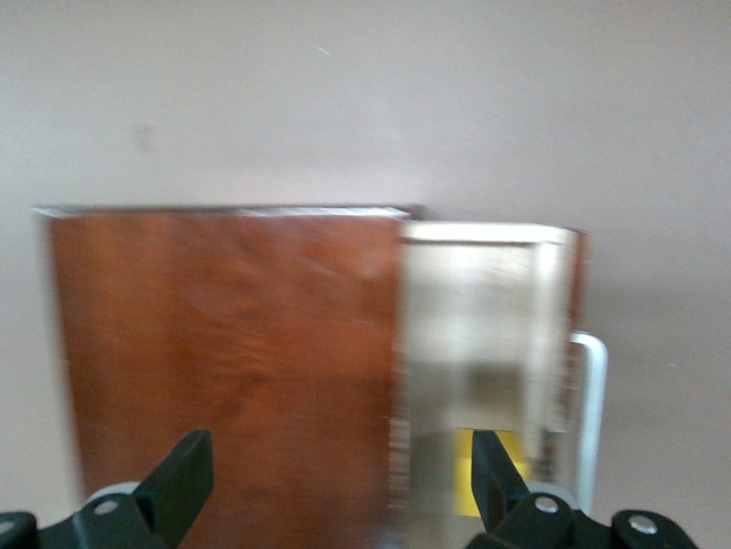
How far does the hand need to go straight ahead to be even with the pale wood tray at (467, 309), in centimeters? Just the number. 22.2
what sideways move puts the gripper in line with the pale wood tray at (467, 309), in centimeters? Just the number. Positive means right. +9.5
Measure how far the pale wood tray at (467, 309) sits above or below the gripper's centerline in the wrist view. (Unit: centimeters) Just the number. Positive means down. -1.7
